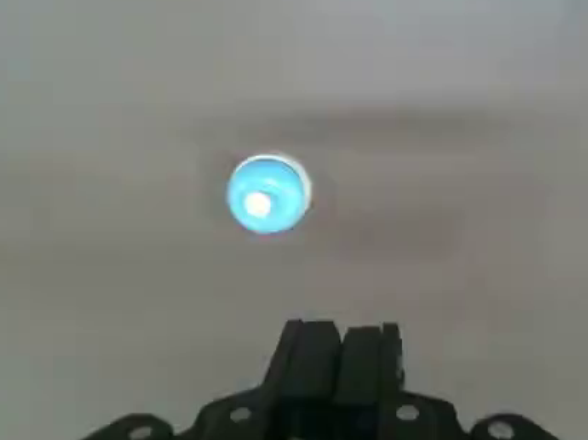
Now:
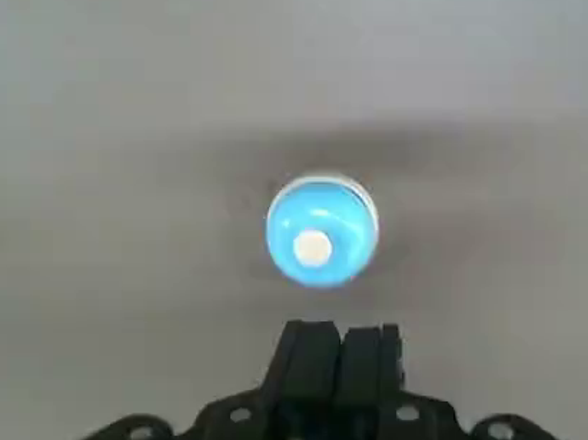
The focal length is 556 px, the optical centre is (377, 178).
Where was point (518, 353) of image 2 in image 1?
[414, 290]
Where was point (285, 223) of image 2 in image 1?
[241, 187]
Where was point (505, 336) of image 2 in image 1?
[404, 277]
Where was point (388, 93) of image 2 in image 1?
[319, 97]
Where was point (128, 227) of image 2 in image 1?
[131, 187]
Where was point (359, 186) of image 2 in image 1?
[298, 163]
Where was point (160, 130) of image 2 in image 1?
[156, 117]
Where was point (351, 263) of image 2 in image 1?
[290, 217]
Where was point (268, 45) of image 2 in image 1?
[234, 58]
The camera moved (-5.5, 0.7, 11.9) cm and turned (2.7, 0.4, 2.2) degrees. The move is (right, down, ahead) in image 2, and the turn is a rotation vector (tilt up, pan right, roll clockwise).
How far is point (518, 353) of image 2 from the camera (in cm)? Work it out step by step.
Same point in image 1: (414, 290)
Lens distortion: small
With the camera's turn undone = (414, 290) rotated by (-2.7, -0.4, -2.2) degrees = (415, 316)
Shift in x = 415 - 518 = -103 px
Pixels from centre = 415 - 377 = 38 px
Depth = (focal length * move right - pixels from centre * move ahead) / shift = (556 * (-5.5) - 38 * 11.9) / (-103) = (-3058 - 452.2) / (-103) = -3510.2 / (-103) = 34.1 cm
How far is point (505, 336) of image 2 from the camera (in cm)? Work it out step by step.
Same point in image 1: (404, 277)
Lens distortion: small
With the camera's turn undone = (404, 277) rotated by (-2.7, -0.4, -2.2) degrees = (405, 303)
Shift in x = 405 - 505 = -100 px
Pixels from centre = 405 - 377 = 28 px
Depth = (focal length * move right - pixels from centre * move ahead) / shift = (556 * (-5.5) - 28 * 11.9) / (-100) = (-3058 - 333.2) / (-100) = -3391.2 / (-100) = 33.9 cm
